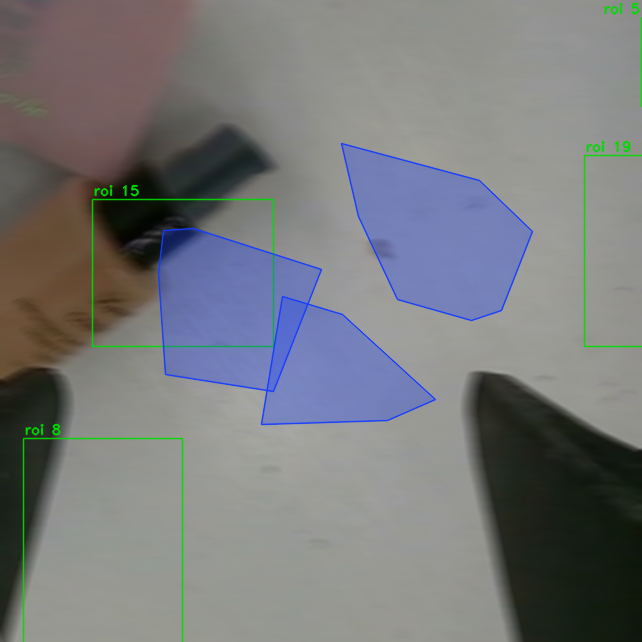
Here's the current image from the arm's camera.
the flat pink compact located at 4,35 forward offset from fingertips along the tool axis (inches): 3.4
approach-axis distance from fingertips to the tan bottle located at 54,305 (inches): 1.2
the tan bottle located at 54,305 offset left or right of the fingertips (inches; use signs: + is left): +2.0
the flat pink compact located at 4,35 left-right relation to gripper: left
